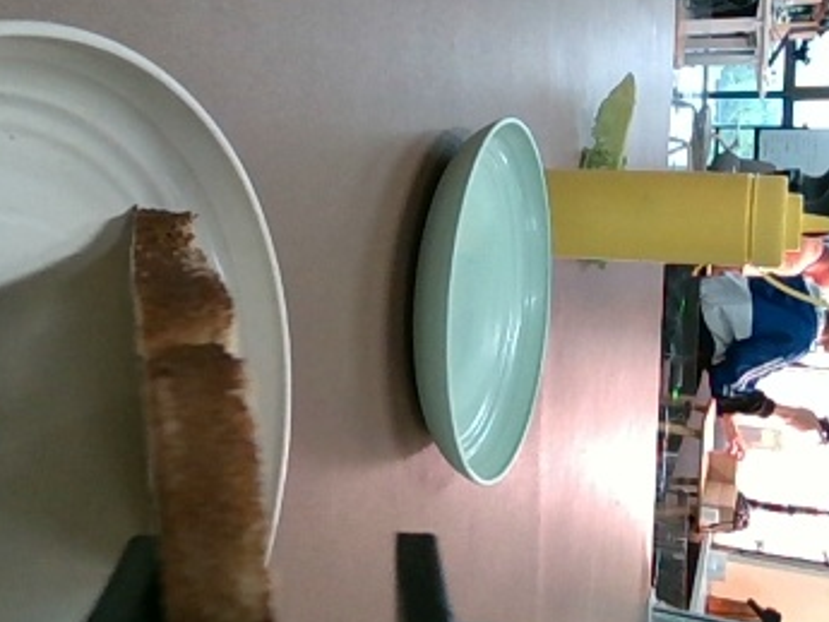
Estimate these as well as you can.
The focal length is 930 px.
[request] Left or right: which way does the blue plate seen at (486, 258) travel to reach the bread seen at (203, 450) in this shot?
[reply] Left.
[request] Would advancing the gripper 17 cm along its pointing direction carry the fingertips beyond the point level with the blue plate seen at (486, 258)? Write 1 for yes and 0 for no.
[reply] 0
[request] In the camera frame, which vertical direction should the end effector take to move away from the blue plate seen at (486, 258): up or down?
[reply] Down.
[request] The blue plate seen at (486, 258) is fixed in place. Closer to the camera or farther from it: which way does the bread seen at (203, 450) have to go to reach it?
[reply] Farther.
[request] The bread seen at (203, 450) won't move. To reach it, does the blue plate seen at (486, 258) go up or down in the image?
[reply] Down.
